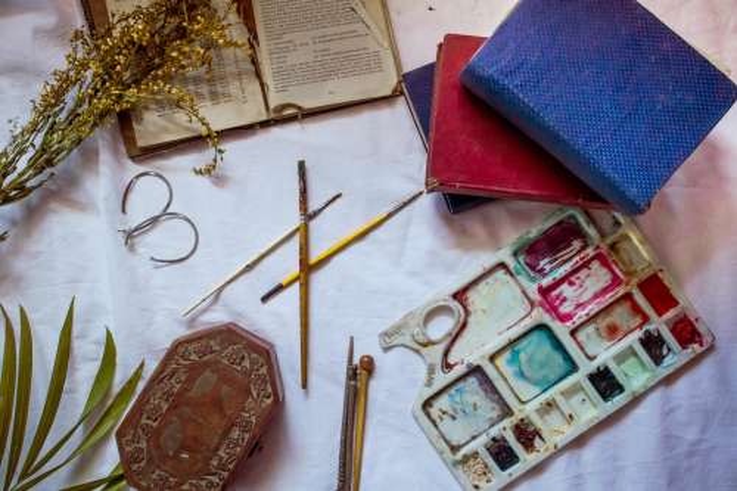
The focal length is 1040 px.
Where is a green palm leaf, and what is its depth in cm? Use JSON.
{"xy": [52, 392], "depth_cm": 82.6}
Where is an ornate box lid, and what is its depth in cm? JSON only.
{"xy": [201, 410], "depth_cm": 80.8}
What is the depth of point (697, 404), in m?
0.845
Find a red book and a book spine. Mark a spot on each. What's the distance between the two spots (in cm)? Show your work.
Red book: at (490, 143), depth ≈ 81.9 cm
Book spine: at (543, 131), depth ≈ 78.8 cm
Offset in the image plane ≈ 3.7 cm
Depth offset = 81.9 - 78.8 = 3.1 cm
Total distance = √(offset in the image plane² + depth offset²) = √(3.7² + 3.1²) = 4.8 cm
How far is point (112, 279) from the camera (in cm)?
86.4
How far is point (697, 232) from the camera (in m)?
0.854
